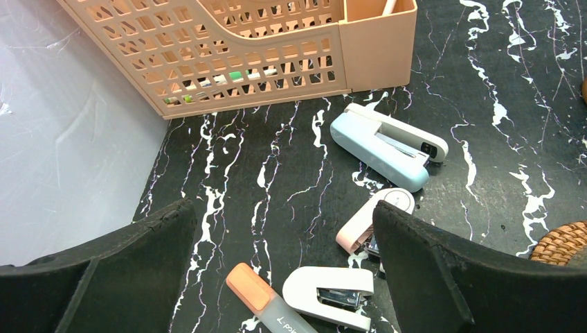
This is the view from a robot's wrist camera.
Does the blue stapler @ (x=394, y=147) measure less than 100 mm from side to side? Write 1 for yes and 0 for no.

1

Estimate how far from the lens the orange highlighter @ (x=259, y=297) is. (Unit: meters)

Approx. 0.235 m.

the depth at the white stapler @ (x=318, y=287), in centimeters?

Approx. 22.1 cm.

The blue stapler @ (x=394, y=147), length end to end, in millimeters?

Approx. 93 mm.

